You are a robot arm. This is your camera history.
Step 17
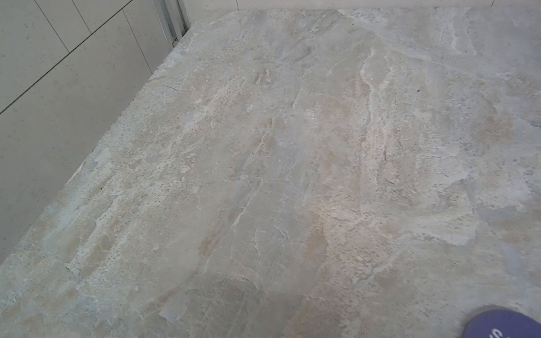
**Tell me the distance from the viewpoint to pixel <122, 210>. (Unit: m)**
0.219

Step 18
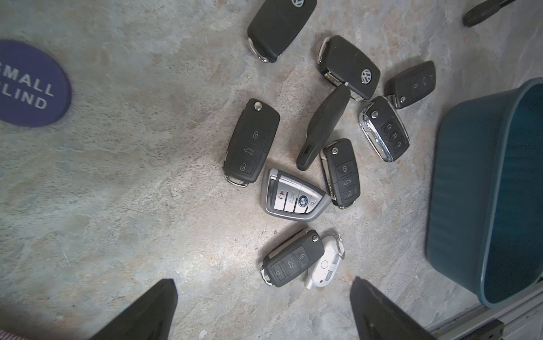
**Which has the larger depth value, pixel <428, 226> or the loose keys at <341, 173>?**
pixel <428, 226>

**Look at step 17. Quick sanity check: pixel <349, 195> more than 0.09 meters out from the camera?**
Yes

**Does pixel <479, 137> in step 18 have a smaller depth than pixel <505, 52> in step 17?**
Yes

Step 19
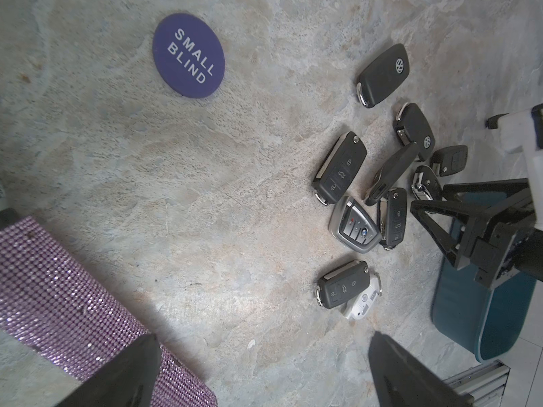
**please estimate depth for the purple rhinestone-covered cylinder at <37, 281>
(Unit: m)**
0.105

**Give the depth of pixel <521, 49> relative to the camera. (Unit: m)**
0.369

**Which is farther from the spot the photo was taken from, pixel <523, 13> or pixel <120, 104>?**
pixel <523, 13>

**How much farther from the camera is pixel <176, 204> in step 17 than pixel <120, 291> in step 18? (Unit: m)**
0.061

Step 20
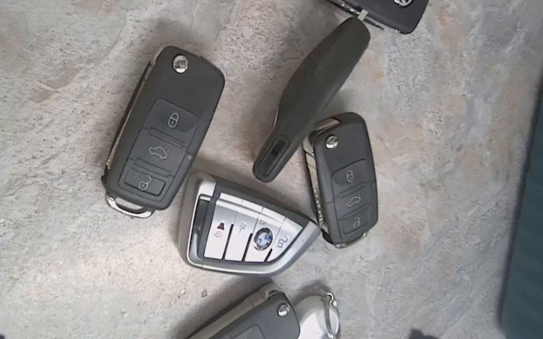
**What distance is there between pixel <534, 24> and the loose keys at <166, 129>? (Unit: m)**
0.238

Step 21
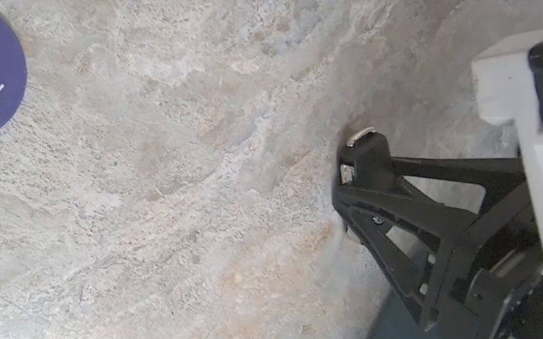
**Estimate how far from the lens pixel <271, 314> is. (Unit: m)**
0.290

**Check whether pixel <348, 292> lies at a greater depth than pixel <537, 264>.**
Yes

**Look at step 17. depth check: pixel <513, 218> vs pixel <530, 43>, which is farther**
pixel <530, 43>

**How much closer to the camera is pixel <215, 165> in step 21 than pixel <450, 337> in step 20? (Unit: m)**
0.101

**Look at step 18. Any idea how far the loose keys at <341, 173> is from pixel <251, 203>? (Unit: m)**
0.093

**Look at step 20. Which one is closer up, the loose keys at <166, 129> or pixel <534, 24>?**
loose keys at <166, 129>

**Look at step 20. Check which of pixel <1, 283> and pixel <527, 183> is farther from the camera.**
pixel <527, 183>

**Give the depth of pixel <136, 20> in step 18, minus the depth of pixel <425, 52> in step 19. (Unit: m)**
-0.137

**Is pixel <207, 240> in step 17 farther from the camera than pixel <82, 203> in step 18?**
Yes

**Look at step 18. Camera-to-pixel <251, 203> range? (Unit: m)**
0.179

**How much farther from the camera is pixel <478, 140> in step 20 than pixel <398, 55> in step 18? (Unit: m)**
0.076

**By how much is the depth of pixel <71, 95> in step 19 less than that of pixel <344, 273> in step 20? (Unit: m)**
0.134

